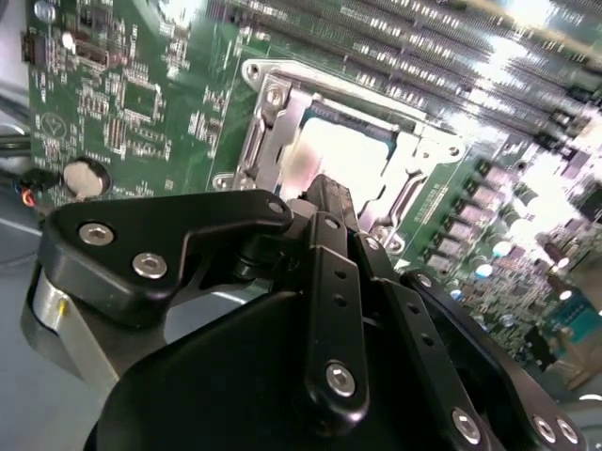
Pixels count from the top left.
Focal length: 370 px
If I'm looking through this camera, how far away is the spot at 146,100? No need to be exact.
0.17 metres
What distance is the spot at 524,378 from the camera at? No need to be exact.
0.09 metres
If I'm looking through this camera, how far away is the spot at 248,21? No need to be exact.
0.15 metres
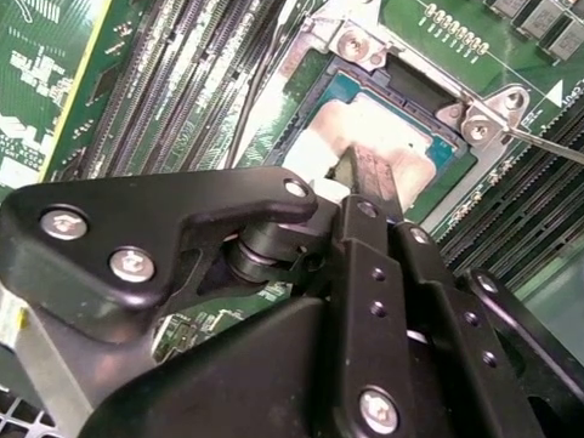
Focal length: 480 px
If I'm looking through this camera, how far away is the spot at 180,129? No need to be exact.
0.16 metres
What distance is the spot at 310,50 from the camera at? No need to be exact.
0.14 metres
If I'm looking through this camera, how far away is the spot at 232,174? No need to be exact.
0.11 metres
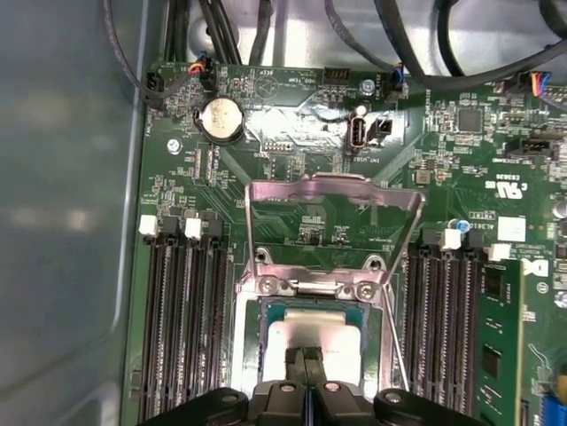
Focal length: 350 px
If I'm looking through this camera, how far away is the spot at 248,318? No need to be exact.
0.17 metres
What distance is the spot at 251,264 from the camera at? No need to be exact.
0.17 metres
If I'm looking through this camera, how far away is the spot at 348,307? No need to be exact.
0.17 metres
